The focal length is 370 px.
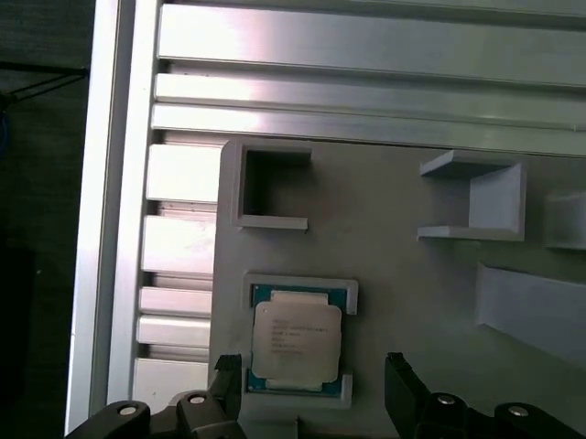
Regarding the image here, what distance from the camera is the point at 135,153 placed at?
0.203m

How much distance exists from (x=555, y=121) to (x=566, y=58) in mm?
36

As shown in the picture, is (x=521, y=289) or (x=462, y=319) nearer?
(x=521, y=289)

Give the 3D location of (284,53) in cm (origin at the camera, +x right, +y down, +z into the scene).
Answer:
(-0.4, -9.5, 20.3)

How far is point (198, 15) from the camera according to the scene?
0.667 ft

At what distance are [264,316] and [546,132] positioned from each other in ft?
0.609

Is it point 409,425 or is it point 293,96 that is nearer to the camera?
point 409,425

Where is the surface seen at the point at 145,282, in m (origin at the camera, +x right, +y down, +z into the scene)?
(-0.082, 0.033, 0.204)

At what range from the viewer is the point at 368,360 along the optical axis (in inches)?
7.60

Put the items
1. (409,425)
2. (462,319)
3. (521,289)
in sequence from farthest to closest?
1. (462,319)
2. (521,289)
3. (409,425)

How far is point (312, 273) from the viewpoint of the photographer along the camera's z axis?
0.194 m

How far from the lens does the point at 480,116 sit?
20.2cm

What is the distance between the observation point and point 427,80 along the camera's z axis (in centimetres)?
20.4

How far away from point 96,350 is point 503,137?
257 millimetres

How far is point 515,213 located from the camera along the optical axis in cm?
15.6

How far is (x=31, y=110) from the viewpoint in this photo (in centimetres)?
105.5

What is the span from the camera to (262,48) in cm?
20.3

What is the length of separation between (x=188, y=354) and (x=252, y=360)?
0.044m

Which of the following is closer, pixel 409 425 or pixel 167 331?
pixel 409 425

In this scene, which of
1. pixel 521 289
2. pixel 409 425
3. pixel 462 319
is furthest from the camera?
pixel 462 319

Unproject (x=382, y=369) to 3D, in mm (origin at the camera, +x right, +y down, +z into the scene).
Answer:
(49, 78, 193)

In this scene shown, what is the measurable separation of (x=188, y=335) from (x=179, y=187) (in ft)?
0.271

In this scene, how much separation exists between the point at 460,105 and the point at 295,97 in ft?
0.304
